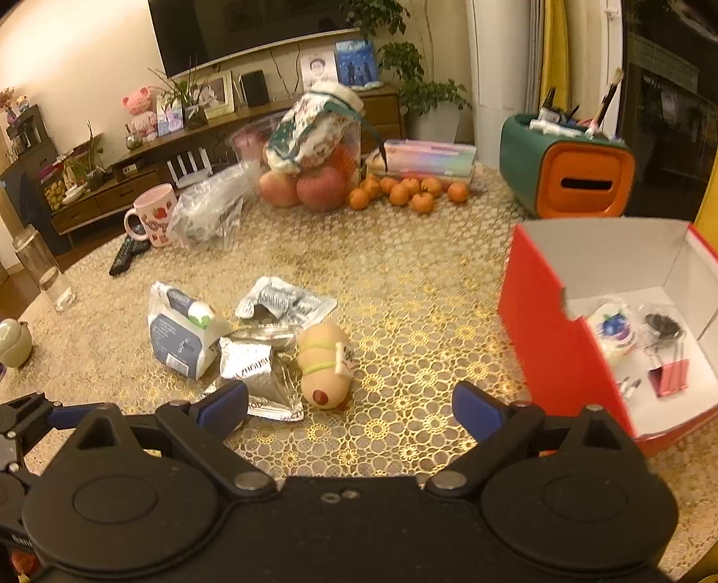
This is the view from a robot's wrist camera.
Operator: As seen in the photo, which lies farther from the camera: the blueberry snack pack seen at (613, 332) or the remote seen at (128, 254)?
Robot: the remote
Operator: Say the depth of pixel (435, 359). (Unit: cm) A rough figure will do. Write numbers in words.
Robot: thirty-one centimetres
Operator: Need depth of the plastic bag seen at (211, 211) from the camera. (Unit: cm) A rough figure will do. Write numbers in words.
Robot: forty-eight centimetres
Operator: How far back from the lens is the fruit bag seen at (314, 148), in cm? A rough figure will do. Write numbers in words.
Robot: forty-six centimetres
